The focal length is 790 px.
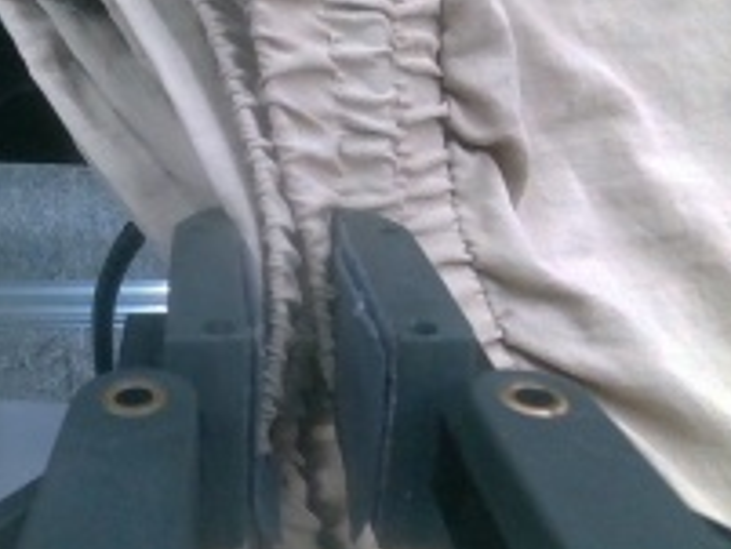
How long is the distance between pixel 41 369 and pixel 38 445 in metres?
0.862

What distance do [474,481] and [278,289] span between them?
3.8cm

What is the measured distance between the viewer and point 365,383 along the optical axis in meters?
0.087

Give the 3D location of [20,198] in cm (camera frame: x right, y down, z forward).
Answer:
(-57.0, -12.5, 122.9)

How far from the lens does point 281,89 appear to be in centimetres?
10.9

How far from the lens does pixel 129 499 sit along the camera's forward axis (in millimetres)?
58

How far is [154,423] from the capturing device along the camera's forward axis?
6.7 cm

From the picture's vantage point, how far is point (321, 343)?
0.103 meters

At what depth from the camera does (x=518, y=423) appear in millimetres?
72

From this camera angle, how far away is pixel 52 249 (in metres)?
1.172

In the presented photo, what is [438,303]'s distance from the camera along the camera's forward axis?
0.085 m

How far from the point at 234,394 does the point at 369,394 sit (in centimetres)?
1.5

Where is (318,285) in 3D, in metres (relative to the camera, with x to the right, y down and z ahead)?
(-0.007, 0.001, 0.106)

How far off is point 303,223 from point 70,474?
5.5 centimetres

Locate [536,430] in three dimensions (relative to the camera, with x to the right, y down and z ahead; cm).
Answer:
(1.4, 1.3, 7.1)

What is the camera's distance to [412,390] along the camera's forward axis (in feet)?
0.264
